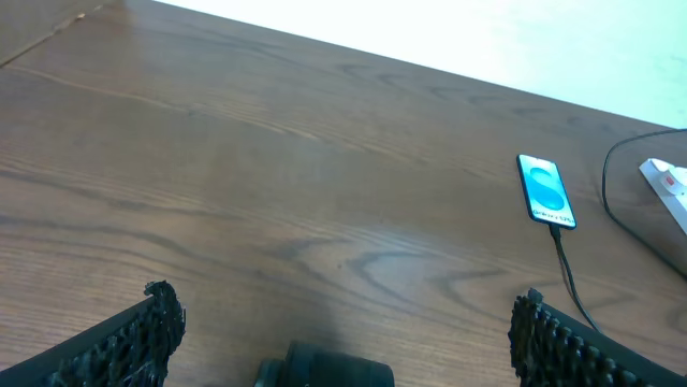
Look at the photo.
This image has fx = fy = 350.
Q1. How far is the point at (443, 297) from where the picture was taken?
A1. 42.9 centimeters

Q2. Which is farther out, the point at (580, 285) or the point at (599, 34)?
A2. The point at (599, 34)

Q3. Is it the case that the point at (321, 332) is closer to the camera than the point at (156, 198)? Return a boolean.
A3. True

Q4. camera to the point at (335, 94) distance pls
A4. 67.2 centimeters

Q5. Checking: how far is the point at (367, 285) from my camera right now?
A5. 41.9 centimeters

